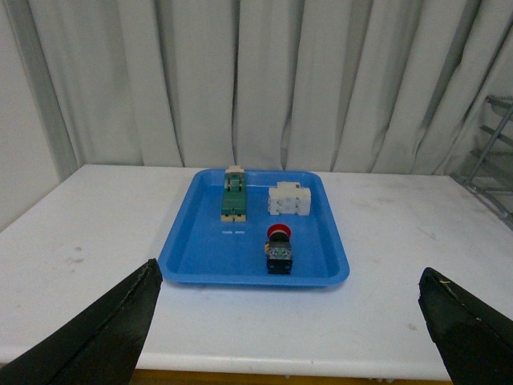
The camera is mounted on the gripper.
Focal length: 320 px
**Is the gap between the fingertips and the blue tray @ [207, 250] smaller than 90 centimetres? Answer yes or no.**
yes

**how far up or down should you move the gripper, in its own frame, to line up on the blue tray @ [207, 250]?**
25.8 centimetres down

